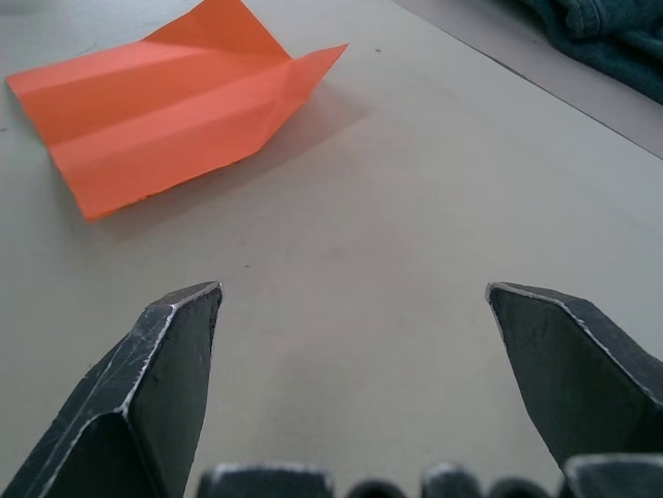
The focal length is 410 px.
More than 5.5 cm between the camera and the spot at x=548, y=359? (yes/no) yes
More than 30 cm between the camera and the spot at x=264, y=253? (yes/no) no
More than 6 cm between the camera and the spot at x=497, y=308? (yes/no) yes
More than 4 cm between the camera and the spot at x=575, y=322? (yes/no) yes
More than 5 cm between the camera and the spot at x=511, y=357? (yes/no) yes
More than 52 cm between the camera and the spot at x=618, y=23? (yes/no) no
